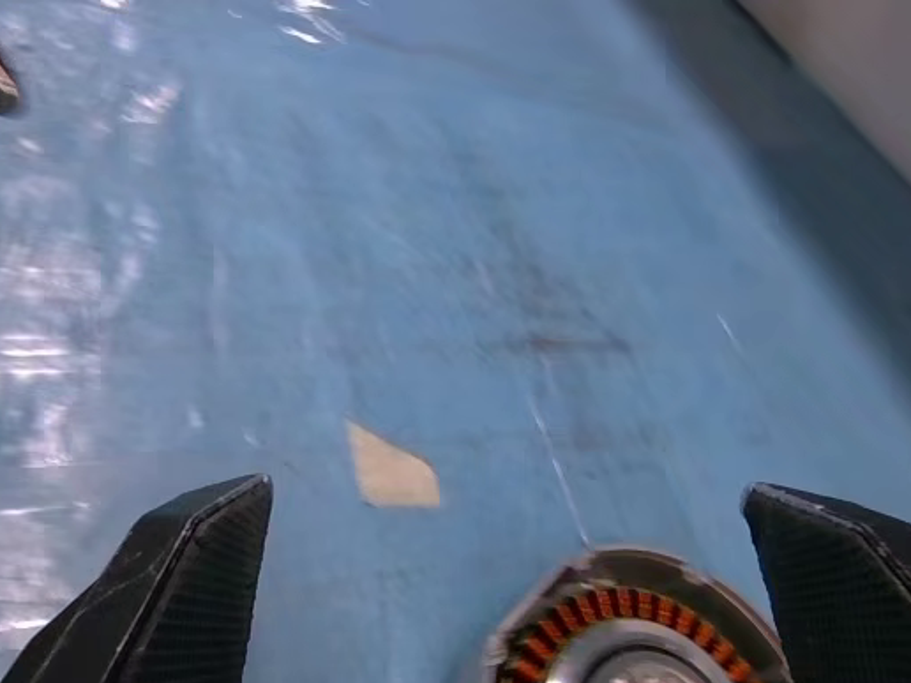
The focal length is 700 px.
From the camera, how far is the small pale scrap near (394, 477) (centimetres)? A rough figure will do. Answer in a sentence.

The distance between the lens and the small pale scrap near (394, 477) is 20 cm.

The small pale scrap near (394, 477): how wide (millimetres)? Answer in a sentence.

The real width of the small pale scrap near (394, 477) is roughly 28 mm.

